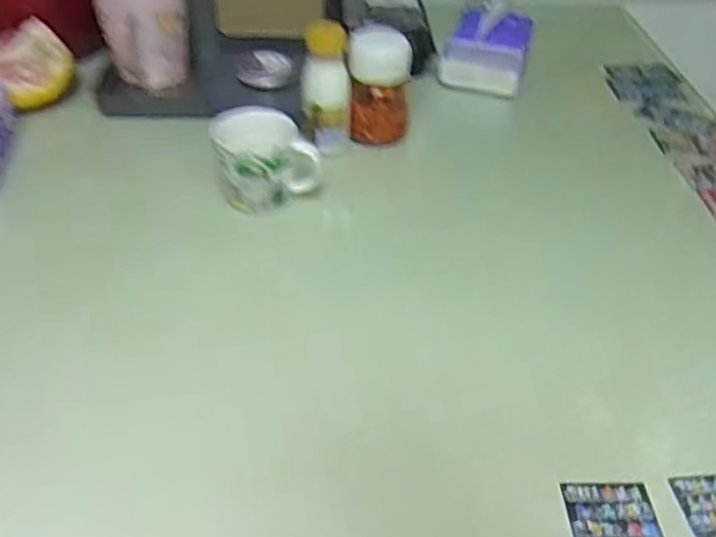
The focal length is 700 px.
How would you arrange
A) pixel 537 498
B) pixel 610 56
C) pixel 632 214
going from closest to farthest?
pixel 537 498 → pixel 632 214 → pixel 610 56

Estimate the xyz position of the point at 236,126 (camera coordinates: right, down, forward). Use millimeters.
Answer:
(-114, -134, 661)

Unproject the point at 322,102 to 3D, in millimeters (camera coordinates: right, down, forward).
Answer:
(-39, -181, 760)

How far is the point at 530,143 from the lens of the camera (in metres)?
0.896

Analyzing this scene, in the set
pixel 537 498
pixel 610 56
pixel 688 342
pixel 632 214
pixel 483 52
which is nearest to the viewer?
pixel 537 498

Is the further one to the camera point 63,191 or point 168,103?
point 168,103

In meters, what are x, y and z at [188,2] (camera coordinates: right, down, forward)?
(-0.203, -0.319, 0.838)

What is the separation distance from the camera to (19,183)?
74.1 centimetres

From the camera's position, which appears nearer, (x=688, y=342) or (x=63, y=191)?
(x=688, y=342)

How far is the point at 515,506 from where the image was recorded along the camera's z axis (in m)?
0.488

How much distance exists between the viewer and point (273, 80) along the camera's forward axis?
853mm

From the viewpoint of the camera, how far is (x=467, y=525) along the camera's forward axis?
0.487 metres

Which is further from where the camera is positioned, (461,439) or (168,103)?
(168,103)

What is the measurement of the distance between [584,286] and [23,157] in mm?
605

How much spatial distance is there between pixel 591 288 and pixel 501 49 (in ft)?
1.275

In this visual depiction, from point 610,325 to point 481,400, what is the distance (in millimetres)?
137

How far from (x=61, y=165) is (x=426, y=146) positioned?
16.66 inches

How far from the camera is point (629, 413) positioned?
534 mm

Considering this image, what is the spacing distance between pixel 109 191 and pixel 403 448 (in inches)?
16.81

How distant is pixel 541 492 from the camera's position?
48.9cm

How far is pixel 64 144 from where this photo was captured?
795mm

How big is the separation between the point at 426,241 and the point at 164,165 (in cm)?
30.4

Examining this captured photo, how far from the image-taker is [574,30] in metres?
1.116
